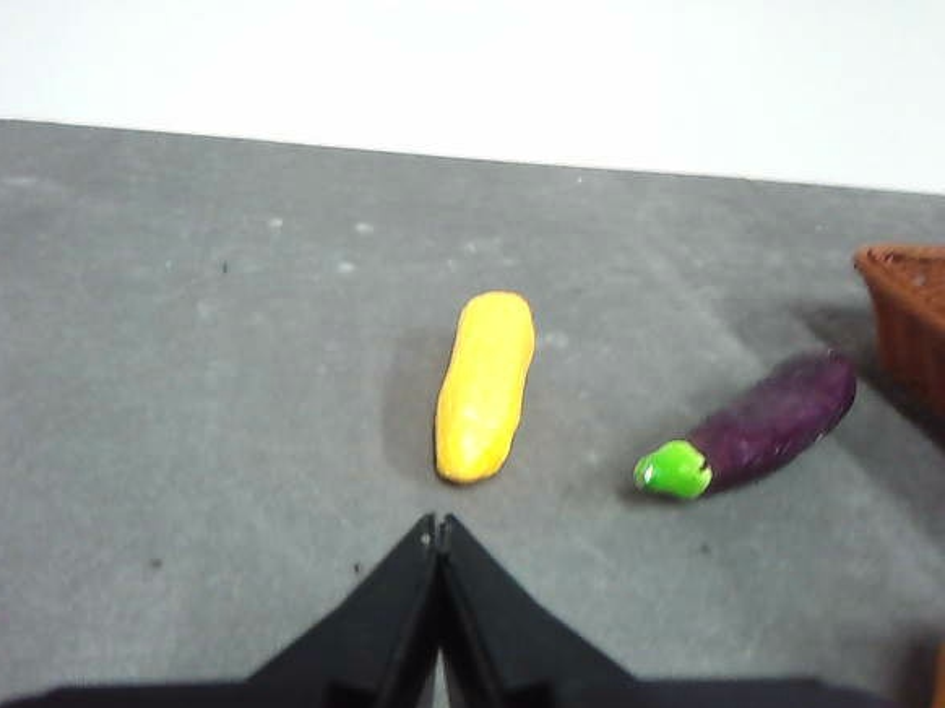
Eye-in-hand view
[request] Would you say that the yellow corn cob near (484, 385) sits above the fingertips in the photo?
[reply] yep
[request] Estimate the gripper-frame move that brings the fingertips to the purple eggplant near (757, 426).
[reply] 0.146 meters to the right, 0.062 meters down, 0.196 meters forward
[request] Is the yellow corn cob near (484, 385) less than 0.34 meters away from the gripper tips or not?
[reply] yep
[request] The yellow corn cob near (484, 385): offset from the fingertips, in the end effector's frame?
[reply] 0.021 meters to the right, 0.042 meters down, 0.195 meters forward
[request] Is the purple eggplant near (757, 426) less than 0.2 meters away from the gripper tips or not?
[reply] nope
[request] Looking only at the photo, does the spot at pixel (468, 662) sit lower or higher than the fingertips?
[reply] lower
